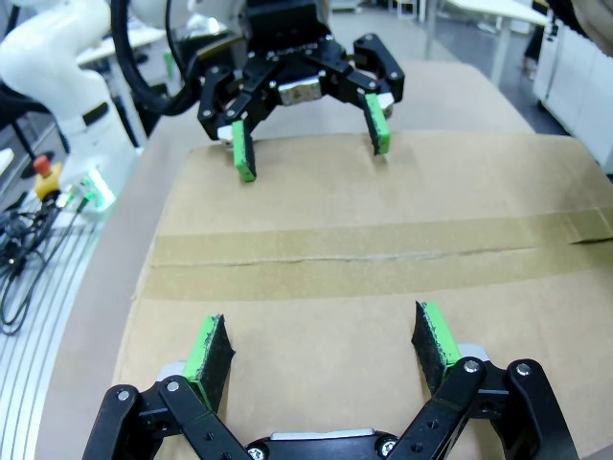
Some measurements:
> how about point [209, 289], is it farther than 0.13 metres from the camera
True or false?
True.
